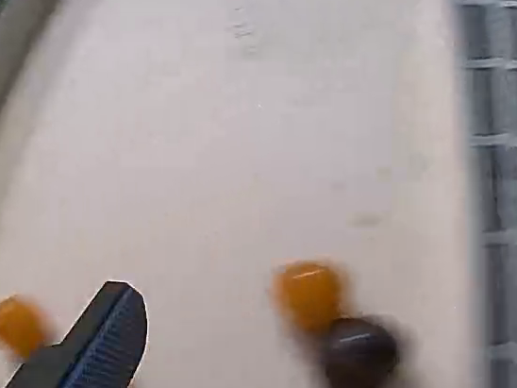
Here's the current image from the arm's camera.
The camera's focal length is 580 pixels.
Q: Which has the lower depth value, the tray at pixel <191, 98> or the small orange fruit at pixel <308, 286>? Reply in plain English.
A: Comparing how far the tray at pixel <191, 98> and the small orange fruit at pixel <308, 286> are from the camera, the nearer is the small orange fruit.
Q: gripper aperture needed for the small orange fruit at pixel <308, 286>? Reply in plain English.
A: The width of the small orange fruit at pixel <308, 286> is 1.9 centimeters.
Q: How far into the scene is the dark purple fruit at pixel <359, 350>, counting from the camera? Reply in plain English.
A: The photo places the dark purple fruit at pixel <359, 350> at a depth of 15.4 centimeters.
